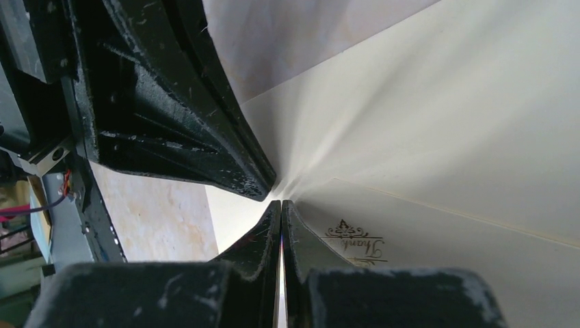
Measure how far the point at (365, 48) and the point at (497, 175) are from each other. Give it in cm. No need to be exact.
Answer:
Looks like 6 cm.
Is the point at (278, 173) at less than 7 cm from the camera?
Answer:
no
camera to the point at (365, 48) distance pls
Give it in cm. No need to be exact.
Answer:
11 cm.
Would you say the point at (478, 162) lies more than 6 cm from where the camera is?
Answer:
yes
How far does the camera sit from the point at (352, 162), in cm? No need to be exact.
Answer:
Maybe 13 cm.
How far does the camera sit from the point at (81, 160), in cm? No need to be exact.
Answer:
Estimated at 44 cm.
